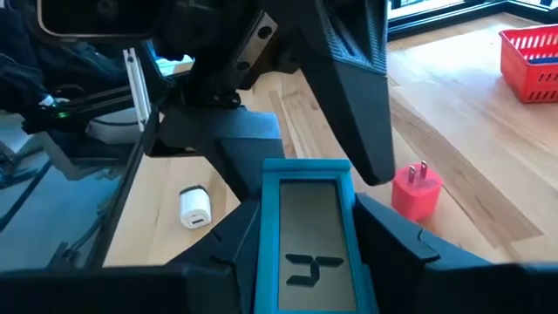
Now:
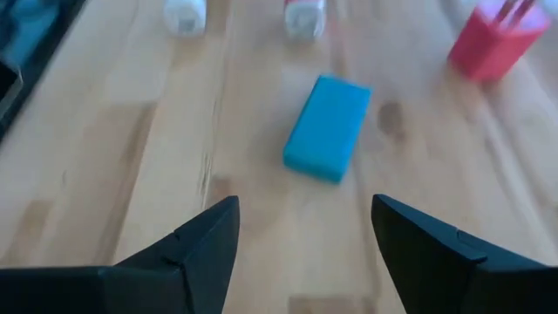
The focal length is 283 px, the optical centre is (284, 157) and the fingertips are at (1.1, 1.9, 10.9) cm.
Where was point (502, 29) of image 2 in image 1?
[413, 191]
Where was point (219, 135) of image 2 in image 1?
out of view
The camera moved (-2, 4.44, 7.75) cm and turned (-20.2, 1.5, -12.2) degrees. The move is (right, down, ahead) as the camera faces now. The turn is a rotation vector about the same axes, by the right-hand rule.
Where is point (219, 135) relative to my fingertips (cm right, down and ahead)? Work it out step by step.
In image 1: out of view, so can't triangulate
Estimated depth ≈ 17.8 cm
Right of the camera = (x − centre x) × depth ÷ focal length = (219 − 284) × 17.8 ÷ 283 = -4.1 cm
Down from the camera = (y − centre y) × depth ÷ focal length = (135 − 157) × 17.8 ÷ 283 = -1.4 cm
From the fingertips = (right, down, depth) − fingertips = (-4.1, -1.4, 17.8) − (1.1, 1.9, 10.9) = (-5.2, -3.3, 6.9) cm
Between the fingers? no
